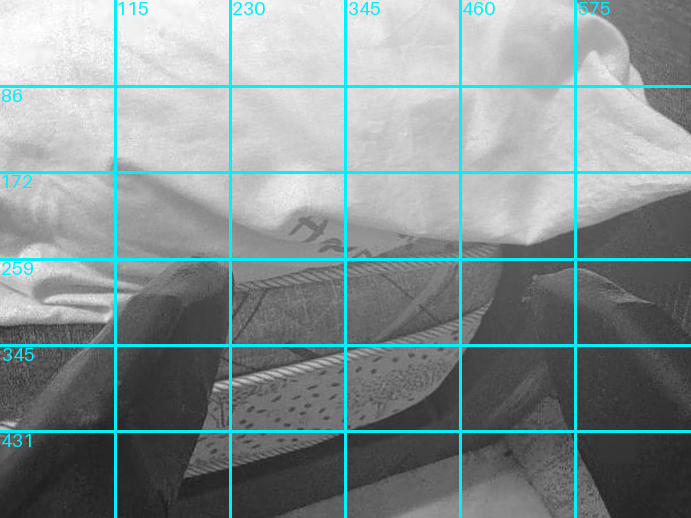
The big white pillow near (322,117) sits 8 in from the camera.
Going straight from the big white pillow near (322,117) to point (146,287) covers 5 in.
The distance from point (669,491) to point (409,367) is 13 in.
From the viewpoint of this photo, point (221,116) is 7 in away.
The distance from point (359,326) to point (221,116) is 7 in.
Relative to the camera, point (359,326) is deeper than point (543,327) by 8 in.
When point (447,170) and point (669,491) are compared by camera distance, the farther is point (447,170).
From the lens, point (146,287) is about 3 in away.
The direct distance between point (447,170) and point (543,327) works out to 5 in.
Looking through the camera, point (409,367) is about 15 in away.
